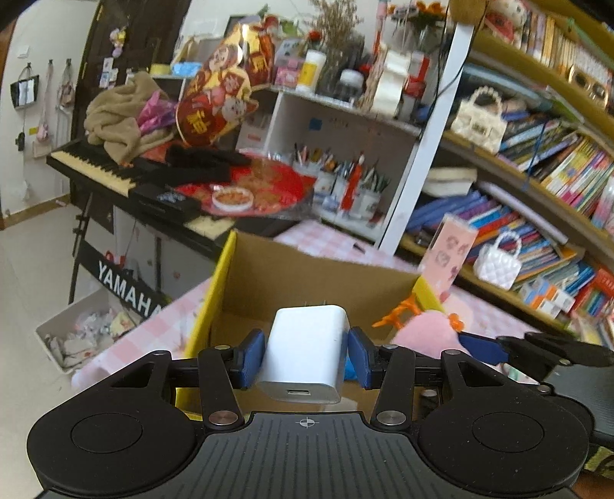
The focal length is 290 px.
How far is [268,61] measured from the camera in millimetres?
646

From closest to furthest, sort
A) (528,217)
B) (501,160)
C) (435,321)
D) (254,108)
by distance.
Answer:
(435,321) → (501,160) → (528,217) → (254,108)

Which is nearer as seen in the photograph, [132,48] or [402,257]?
[402,257]

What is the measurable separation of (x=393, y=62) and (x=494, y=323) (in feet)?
2.006

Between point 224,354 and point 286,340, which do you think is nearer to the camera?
point 224,354

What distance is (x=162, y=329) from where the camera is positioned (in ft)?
0.982

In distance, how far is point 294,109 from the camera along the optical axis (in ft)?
2.558

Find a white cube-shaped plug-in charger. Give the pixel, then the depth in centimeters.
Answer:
[307, 349], 13.3 centimeters

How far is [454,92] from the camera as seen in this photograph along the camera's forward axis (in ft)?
1.593

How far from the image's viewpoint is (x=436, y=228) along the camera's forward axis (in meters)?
0.678

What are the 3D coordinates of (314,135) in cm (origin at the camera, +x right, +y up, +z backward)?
(2.0, 44.5, -92.2)

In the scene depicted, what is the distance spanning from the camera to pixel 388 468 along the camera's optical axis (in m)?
0.044

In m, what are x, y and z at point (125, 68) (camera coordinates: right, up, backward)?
(-1.059, 1.132, -1.105)

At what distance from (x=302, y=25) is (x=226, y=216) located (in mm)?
745

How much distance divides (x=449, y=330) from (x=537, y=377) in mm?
76

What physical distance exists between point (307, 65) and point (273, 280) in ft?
2.066

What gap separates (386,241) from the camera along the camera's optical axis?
2.220 ft

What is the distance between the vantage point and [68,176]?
24.16 inches
